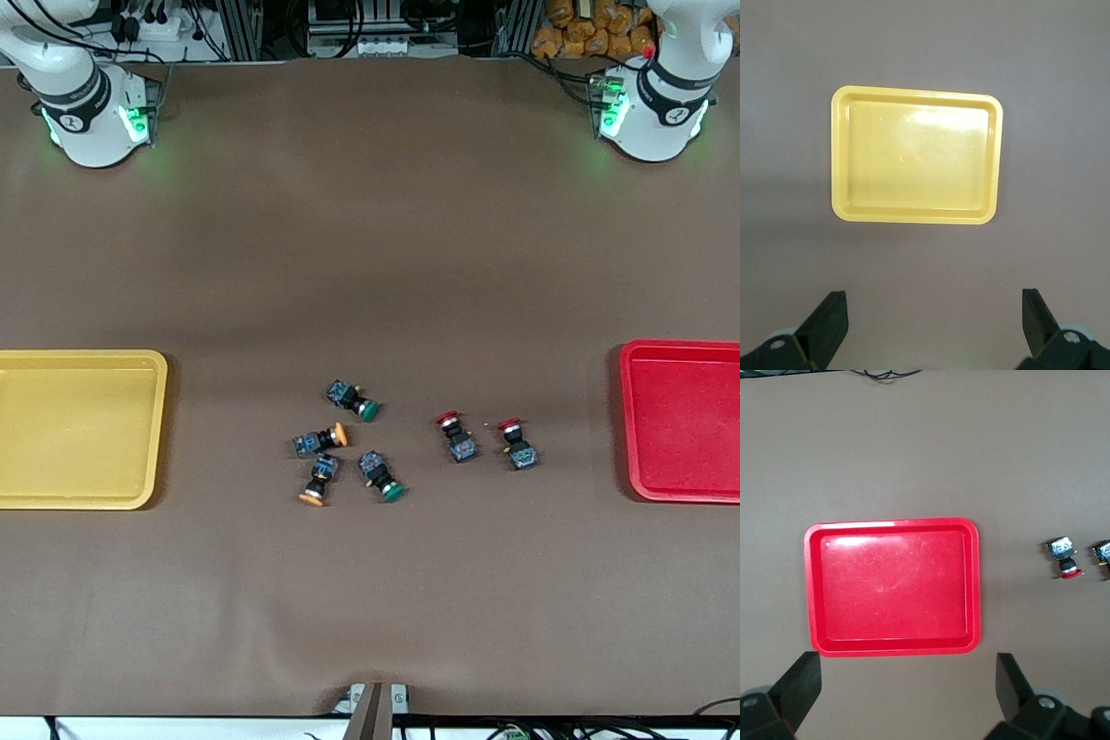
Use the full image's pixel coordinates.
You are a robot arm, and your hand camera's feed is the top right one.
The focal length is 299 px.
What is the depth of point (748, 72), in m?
0.564
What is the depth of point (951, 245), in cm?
65.7
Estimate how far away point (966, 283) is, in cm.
67.4
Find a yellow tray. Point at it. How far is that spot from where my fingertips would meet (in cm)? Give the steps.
Where the fingertips would meet: pixel (935, 294), depth ≈ 16.4 cm
Yellow tray: pixel (916, 93), depth ≈ 58.8 cm
Ahead = object depth − fingertip depth = 58.8 − 16.4 = 42.4 cm
Right of the fingertips ≈ -6.5 cm
Down from the fingertips ≈ -24.4 cm
Distance = √(ahead² + right² + down²) = √(42.4² + (-6.5)² + (-24.4)²) = 49.3 cm
